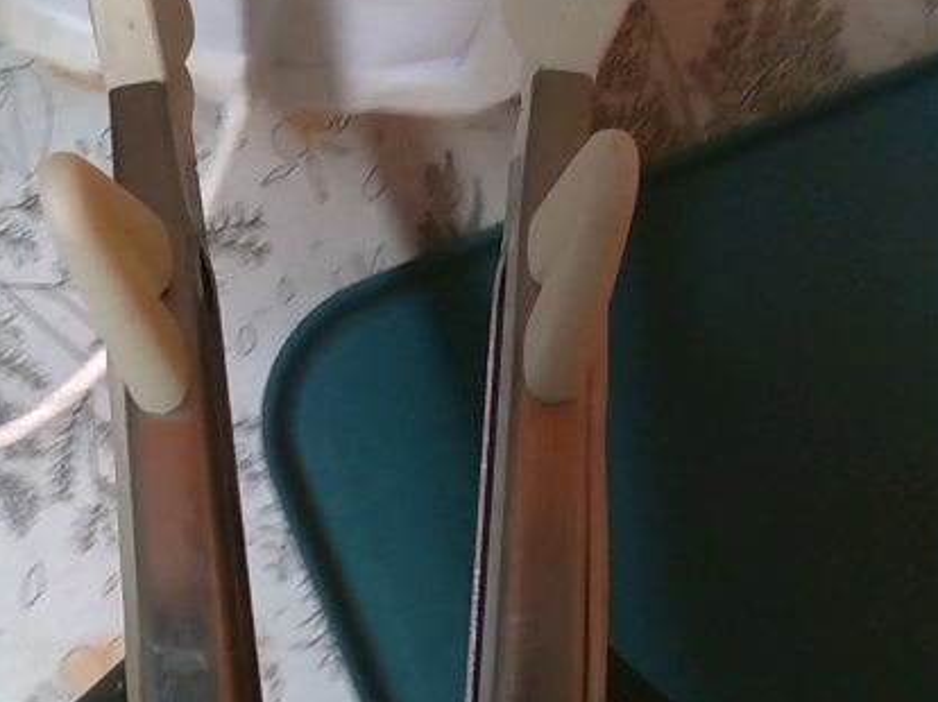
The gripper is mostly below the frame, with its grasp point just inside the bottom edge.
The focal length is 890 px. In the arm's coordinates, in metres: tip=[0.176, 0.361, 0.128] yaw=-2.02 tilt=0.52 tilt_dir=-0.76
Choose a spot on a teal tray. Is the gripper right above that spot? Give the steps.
Teal tray: at (837, 354)
Spot straight below the gripper: (277, 540)
Gap right in the picture: about 0.146 m
Gap up in the picture: about 0.043 m
Picture right, in the arm's axes = (cos(yaw), sin(yaw)) = (cos(-2.02), sin(-2.02)) = (-0.434, -0.901)
Picture up, in the arm's axes = (-sin(yaw), cos(yaw)) = (0.901, -0.434)
Move = gap right * picture right + gap up * picture up = 0.146 * (-0.434, -0.901) + 0.043 * (0.901, -0.434) = (-0.025, -0.150) m
Target = tip + move = (0.176, 0.361) + (-0.025, -0.150) = (0.151, 0.211) m
Distance to move = sqrt((-0.025)^2 + (-0.150)^2) = 0.152 m
Lined up (within 0.02 m)? 0.152 >= 0.02, so no
